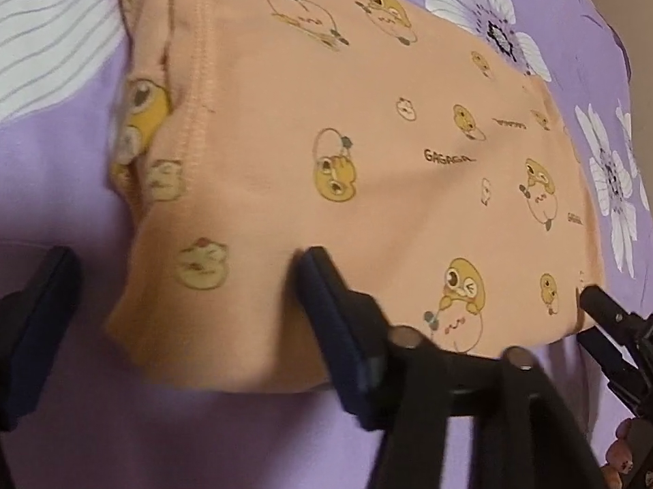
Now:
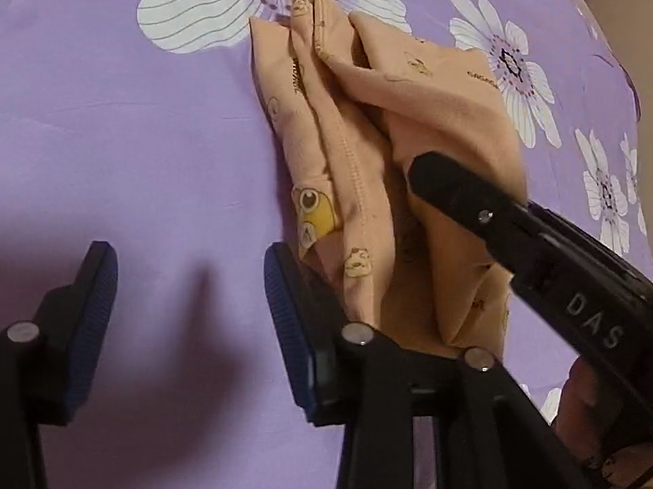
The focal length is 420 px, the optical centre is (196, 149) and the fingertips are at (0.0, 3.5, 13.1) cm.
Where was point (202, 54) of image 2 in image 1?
[7, 129]
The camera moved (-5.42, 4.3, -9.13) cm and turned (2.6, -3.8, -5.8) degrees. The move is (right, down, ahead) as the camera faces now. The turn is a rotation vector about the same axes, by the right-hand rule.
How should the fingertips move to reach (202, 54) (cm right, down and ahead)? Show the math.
In image 1: (7, 129)
Lens distortion: large, but it has little effect on this depth
With the camera's turn undone = (7, 129) rotated by (-2.6, 3.8, 5.8) degrees = (42, 131)
Parallax in x = 42 − 202 = -160 px
Pixels from centre = 42 − 196 = -154 px
Depth = (focal length × move right − pixels from centre × move ahead) ÷ parallax = (420 × (-5.42) − (-154) × (-9.13)) ÷ (-160) = (-2276.4 − 1406.02) ÷ (-160) = -3682.42 ÷ (-160) = 23.0 cm
Right of the camera = (x − centre x) × depth ÷ focal length = (202 − 196) × 23.0 ÷ 420 = 0.3 cm
Down from the camera = (y − centre y) × depth ÷ focal length = (54 − 149) × 23.0 ÷ 420 = -5.2 cm
Offset = (right, down, depth) − fingertips = (0.3, -5.2, 23.0) − (0.0, 3.5, 13.1) = (0.3, -8.7, 9.9) cm
Would closing now pinch that exact spot? no
